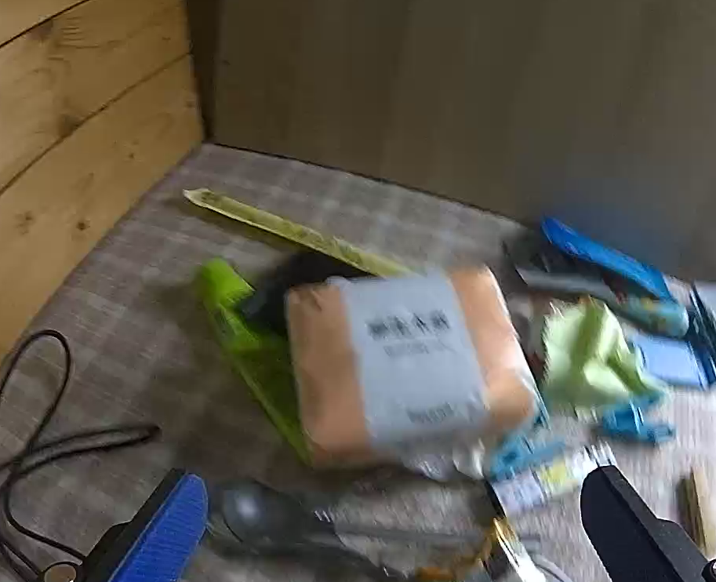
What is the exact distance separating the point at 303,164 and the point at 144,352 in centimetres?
21.7

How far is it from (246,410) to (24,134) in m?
0.238

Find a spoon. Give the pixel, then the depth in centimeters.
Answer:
(262, 512), 18.7 centimeters

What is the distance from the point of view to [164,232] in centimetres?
34.5

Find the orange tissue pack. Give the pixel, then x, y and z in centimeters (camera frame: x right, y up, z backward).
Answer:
(411,367), at (2.2, -3.2, -20.0)

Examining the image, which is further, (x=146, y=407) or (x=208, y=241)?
(x=208, y=241)

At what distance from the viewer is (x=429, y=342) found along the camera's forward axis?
0.207 meters

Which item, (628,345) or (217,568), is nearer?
(217,568)

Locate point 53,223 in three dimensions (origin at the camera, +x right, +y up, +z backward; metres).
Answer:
(-0.218, 0.052, -0.292)

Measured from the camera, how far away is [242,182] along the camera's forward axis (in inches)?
15.33

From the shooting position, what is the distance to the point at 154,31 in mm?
340

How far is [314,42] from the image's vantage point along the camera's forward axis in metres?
0.348

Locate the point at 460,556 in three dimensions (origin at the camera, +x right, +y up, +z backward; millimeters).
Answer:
(48, -127, -202)

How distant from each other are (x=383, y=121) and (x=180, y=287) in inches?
7.85

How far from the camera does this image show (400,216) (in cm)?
36.8

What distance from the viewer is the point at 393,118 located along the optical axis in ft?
1.193

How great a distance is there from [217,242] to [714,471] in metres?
0.376

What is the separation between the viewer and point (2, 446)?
22.1cm

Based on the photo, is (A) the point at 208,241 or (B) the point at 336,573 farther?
(A) the point at 208,241
